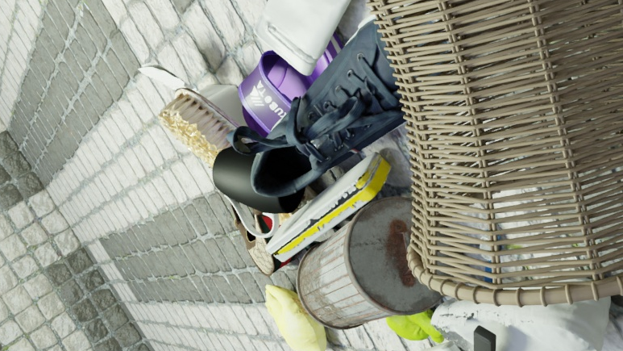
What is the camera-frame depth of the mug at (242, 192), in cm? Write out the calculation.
Edges: (218, 152), (295, 209)
Actual span across the line of sight ≈ 11.9 cm
Span in the image = √((295 − 218)² + (209 − 152)²) = 96 px
Focal length ≈ 740 px
Distance from the camera = focal length × actual span ÷ span in the image = 740 × 11.9 ÷ 96 = 91.7 cm
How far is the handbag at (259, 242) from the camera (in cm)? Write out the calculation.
Edges: (229, 201), (288, 263)
Actual span across the line of sight ≈ 13.7 cm
Span in the image = √((288 − 229)² + (263 − 201)²) = 86 px
Distance from the camera = focal length × actual span ÷ span in the image = 740 × 13.7 ÷ 86 = 117.9 cm
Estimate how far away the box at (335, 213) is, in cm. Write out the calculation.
Edges: (272, 255), (389, 163)
Actual span across the line of sight ≈ 18.0 cm
Span in the image = √((389 − 272)² + (255 − 163)²) = 149 px
Distance from the camera = focal length × actual span ÷ span in the image = 740 × 18.0 ÷ 149 = 89.4 cm
